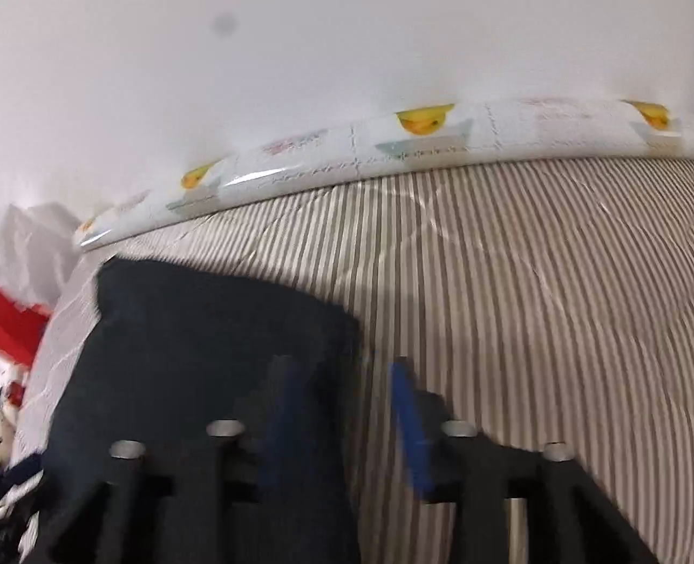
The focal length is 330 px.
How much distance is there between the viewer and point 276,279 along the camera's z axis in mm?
255

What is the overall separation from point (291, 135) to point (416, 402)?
29.2 cm

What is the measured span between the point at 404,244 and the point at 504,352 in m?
0.10

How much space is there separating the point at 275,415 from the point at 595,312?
7.50 inches

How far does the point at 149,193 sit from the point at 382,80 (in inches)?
11.80

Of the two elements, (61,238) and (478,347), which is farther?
(61,238)

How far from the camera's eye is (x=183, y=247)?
1.065ft

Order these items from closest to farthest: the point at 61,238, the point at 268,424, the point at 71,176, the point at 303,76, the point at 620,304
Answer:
the point at 268,424 < the point at 620,304 < the point at 303,76 < the point at 71,176 < the point at 61,238

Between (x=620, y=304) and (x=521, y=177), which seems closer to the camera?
(x=620, y=304)

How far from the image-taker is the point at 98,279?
0.24m

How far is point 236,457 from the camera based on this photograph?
67 millimetres

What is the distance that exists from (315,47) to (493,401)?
299 millimetres

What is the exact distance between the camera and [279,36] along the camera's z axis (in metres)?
0.23

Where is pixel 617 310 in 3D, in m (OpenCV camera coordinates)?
(0.169, 0.018, 0.157)

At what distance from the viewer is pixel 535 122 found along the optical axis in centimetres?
22.7

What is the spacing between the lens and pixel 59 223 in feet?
1.39

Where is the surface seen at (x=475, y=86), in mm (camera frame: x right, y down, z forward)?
(116, -176, 248)

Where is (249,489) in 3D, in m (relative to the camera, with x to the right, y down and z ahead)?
(-0.021, 0.045, 0.060)

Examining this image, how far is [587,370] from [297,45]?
32.4 centimetres

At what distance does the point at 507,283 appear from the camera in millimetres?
195

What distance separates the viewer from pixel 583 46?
0.614 feet

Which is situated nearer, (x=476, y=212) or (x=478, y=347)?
(x=478, y=347)

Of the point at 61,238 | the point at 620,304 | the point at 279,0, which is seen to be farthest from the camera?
the point at 61,238
